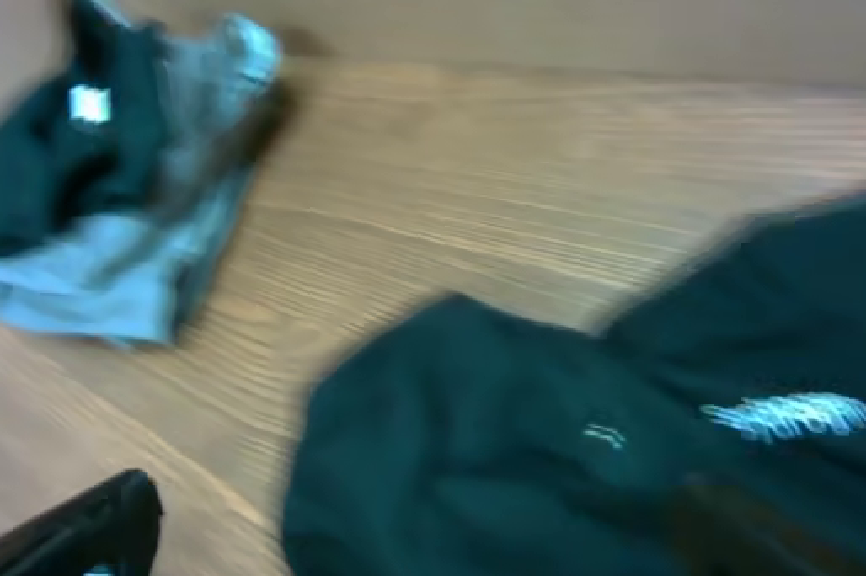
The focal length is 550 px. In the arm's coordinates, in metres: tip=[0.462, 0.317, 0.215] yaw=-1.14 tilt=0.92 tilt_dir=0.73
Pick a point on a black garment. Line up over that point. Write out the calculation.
Black garment: pixel (68, 169)
Where the gripper would land: (555, 535)
Offset right in the picture: about -0.321 m
Offset up in the picture: about 0.248 m
Picture right, in the arm's axes = (cos(yaw), sin(yaw)) = (cos(-1.14), sin(-1.14)) = (0.418, -0.909)
Picture up, in the arm's axes = (-sin(yaw), cos(yaw)) = (0.909, 0.418)
Move = offset right * picture right + offset up * picture up = -0.321 * (0.418, -0.909) + 0.248 * (0.909, 0.418) = (0.091, 0.395) m
Goal = tip + move = (0.462, 0.317) + (0.091, 0.395) = (0.553, 0.712) m
Distance to move = sqrt(0.091^2 + 0.395^2) = 0.405 m
Already lined up (within 0.02 m)? 0.405 >= 0.02, so no
